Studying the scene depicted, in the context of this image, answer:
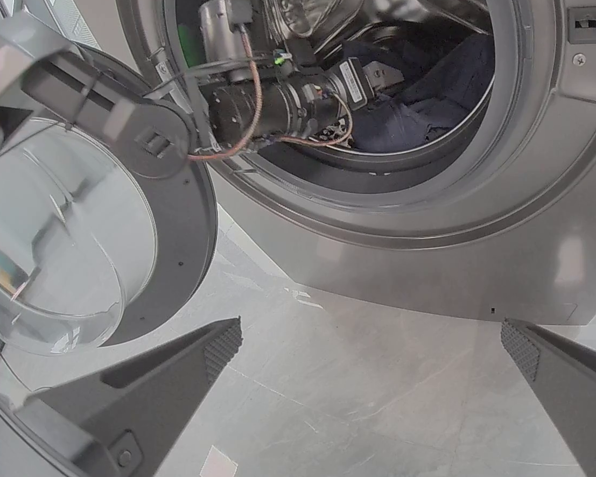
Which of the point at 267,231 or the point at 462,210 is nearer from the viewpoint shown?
the point at 462,210

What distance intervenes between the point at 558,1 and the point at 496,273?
29.2 cm

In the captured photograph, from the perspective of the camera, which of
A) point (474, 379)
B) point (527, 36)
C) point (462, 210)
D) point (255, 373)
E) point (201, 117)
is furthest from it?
point (255, 373)

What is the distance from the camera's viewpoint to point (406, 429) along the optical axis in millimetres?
395

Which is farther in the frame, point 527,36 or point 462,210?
point 462,210

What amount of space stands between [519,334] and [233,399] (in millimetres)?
645

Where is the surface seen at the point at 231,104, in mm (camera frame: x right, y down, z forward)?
(-52, -94, 188)

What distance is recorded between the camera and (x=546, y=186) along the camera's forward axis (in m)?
0.161

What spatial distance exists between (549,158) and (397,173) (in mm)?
166

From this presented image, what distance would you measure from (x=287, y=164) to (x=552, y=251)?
1.032 feet

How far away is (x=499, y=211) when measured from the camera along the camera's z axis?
20.9 cm

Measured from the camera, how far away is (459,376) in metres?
0.396

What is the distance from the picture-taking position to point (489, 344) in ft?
1.293

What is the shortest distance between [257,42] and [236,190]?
247mm

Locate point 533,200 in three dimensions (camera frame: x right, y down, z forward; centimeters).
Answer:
(19.3, -2.4, 17.8)

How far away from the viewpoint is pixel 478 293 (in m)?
0.340

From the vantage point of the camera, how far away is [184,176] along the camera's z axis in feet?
1.094

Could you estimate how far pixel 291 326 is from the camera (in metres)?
0.636

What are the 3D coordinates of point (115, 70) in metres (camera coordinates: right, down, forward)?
(-0.211, -0.168, 0.252)

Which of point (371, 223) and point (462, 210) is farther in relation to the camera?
point (371, 223)

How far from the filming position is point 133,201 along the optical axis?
33.1 cm

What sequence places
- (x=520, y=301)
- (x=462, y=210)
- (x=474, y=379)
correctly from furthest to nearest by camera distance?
(x=474, y=379) → (x=520, y=301) → (x=462, y=210)

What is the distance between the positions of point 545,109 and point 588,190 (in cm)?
8.3
